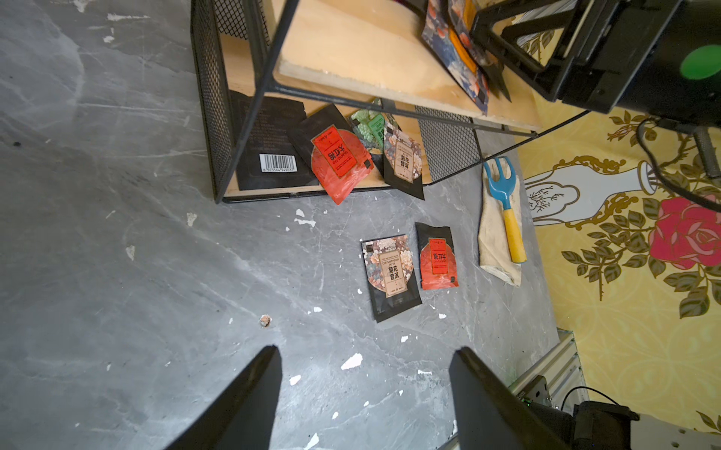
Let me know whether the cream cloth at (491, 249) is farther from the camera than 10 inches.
Yep.

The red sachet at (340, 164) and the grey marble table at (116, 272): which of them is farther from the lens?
red sachet

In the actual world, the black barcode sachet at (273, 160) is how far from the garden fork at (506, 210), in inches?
18.0

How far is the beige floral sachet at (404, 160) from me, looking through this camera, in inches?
13.8

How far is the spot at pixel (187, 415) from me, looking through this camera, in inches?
7.3

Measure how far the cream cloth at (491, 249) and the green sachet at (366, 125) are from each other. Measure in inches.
12.7

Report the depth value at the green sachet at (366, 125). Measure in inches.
12.8

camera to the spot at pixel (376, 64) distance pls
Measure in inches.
5.1

